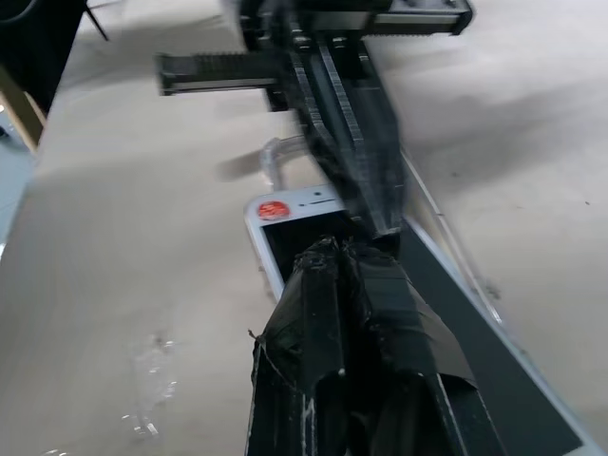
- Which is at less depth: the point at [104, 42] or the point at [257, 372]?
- the point at [257, 372]
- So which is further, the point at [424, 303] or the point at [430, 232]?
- the point at [430, 232]
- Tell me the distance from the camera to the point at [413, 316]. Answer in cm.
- 6.4 cm
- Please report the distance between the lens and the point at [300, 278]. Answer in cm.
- 7.5 cm
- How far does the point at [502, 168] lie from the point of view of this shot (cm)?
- 15.5 cm
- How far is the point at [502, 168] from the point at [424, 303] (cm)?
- 11.2 cm
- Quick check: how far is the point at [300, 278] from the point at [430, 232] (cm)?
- 7.6 cm
